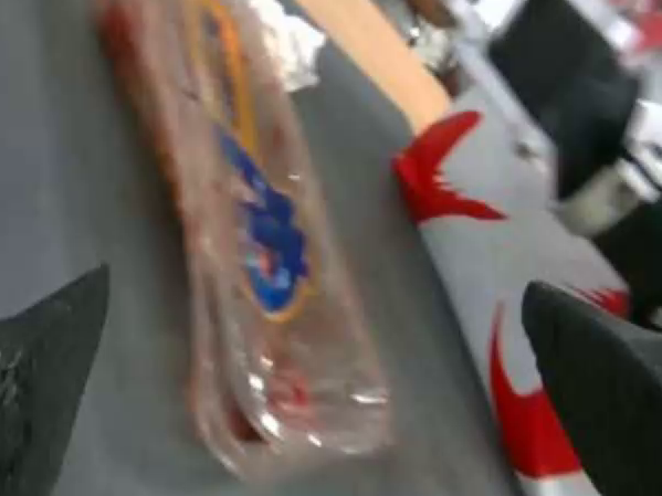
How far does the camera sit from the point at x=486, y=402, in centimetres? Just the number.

40.4

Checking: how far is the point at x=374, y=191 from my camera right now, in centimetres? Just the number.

42.8

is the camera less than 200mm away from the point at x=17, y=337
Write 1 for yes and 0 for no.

1

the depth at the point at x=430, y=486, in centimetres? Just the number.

28.5

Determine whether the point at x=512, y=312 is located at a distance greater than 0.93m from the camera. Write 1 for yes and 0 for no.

0

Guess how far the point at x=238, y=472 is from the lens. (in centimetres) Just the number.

16.6

